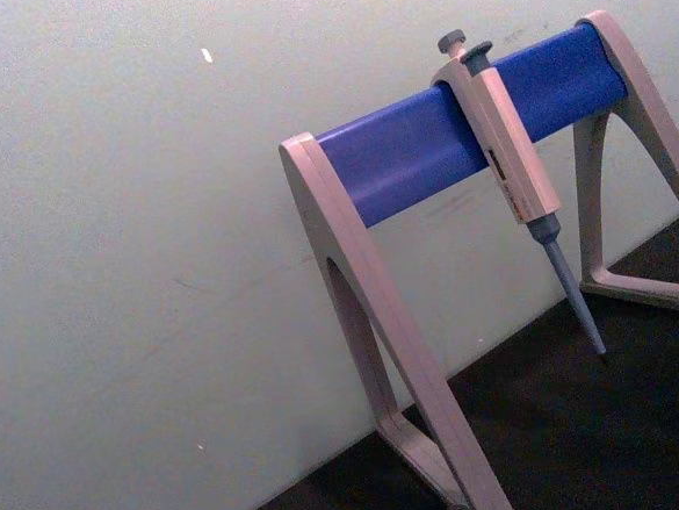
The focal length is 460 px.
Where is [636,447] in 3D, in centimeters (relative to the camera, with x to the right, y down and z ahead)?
(20.4, 13.2, 31.0)

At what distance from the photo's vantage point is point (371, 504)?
378mm

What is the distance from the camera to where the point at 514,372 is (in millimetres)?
436

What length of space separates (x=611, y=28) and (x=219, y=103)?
298mm

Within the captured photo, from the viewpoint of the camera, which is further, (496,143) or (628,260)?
(628,260)

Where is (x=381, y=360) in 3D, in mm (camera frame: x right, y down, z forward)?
(35, 87, 380)

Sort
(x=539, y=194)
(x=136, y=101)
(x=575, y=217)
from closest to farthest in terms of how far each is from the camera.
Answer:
(x=539, y=194) < (x=136, y=101) < (x=575, y=217)

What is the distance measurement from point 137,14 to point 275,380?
1.081 feet

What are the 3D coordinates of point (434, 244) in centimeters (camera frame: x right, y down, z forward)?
(9.6, -1.1, 45.9)

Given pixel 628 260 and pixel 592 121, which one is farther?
pixel 628 260

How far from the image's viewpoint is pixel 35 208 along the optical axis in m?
0.350

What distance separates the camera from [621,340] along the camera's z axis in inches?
15.57

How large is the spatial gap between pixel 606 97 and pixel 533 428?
0.260 m

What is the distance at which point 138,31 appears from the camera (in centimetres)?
34.5

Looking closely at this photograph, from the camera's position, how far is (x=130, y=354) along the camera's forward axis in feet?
1.294

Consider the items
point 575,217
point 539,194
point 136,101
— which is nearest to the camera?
point 539,194

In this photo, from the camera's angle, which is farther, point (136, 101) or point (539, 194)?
point (136, 101)

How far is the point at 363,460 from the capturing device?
17.00 inches

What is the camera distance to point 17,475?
0.388m

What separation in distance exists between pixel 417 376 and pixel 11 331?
1.041 ft

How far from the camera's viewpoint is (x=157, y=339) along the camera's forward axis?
1.308ft

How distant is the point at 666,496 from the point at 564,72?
0.280m

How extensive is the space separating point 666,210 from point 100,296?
2.052 feet
